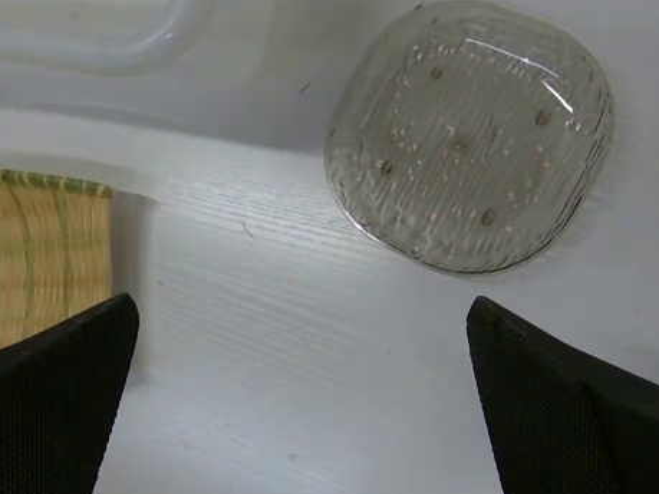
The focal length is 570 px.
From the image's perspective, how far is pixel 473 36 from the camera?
32.0 cm

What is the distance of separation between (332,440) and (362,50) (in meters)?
0.23

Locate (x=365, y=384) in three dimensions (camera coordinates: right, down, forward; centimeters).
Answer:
(2.1, 8.0, 33.0)

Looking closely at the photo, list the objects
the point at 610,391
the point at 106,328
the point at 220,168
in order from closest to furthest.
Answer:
the point at 610,391
the point at 106,328
the point at 220,168

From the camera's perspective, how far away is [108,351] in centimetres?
12.9

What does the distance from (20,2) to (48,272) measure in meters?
0.22

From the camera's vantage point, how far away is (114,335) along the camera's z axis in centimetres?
13.3

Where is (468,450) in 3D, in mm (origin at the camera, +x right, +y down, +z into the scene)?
(76, 111, 311)

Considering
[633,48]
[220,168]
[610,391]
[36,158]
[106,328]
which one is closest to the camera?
[610,391]

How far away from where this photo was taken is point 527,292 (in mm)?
306

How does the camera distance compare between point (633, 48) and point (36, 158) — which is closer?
point (633, 48)

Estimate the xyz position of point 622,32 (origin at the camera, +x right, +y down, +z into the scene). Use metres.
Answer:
(0.157, -0.115, 0.298)

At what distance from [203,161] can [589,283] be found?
24.4 cm

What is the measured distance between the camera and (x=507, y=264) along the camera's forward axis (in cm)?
30.6

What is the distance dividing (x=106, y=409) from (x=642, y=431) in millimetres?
109

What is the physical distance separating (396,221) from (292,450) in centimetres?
15.1

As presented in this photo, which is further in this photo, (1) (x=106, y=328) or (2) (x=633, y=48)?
(2) (x=633, y=48)

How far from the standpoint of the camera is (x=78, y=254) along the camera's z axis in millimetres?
372

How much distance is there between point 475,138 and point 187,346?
0.22 metres

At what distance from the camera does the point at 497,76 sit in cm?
31.5

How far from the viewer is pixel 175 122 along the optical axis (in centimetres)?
37.9

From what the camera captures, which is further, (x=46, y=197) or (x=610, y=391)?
(x=46, y=197)

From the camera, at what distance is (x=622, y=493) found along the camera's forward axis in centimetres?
7.3
